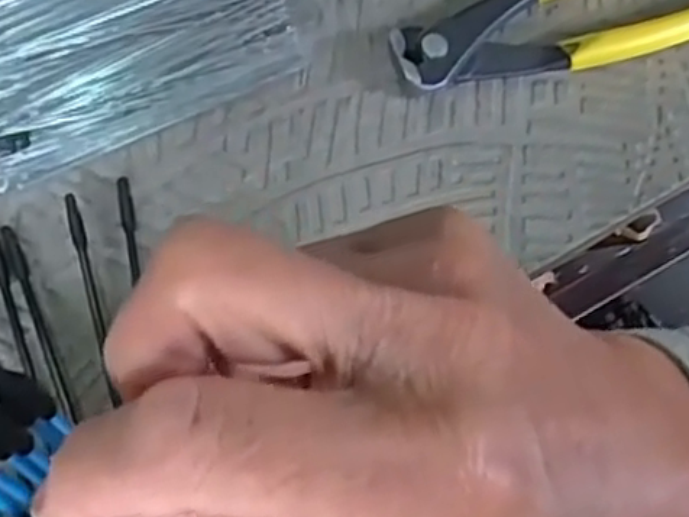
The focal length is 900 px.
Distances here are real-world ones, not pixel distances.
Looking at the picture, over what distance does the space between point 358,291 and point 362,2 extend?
228 millimetres

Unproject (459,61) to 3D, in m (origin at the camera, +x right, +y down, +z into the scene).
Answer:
(0.042, -0.072, 0.327)

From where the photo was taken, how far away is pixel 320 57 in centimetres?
34.2

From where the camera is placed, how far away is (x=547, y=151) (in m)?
0.331

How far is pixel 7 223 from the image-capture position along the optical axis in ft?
1.063

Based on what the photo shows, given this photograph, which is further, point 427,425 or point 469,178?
point 469,178

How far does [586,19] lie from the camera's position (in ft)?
1.143

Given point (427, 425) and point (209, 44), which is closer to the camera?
point (427, 425)

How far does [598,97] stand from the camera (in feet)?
1.109

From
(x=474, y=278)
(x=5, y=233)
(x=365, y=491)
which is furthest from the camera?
(x=5, y=233)

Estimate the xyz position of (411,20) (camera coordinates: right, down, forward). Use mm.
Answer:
(26, -93, 348)

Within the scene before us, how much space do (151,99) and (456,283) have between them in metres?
0.209

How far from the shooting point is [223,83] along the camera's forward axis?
0.338 metres

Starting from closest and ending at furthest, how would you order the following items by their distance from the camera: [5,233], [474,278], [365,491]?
[365,491]
[474,278]
[5,233]

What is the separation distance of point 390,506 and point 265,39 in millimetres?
238

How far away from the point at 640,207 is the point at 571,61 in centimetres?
6.1

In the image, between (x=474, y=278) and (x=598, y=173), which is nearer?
(x=474, y=278)

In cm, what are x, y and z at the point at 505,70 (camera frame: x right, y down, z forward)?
(6.1, -7.2, 33.8)

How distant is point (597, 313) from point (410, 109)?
66.5 cm

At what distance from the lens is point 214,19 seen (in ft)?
1.126

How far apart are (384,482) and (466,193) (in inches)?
7.94

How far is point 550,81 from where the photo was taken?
0.338m

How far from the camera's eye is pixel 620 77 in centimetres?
34.0
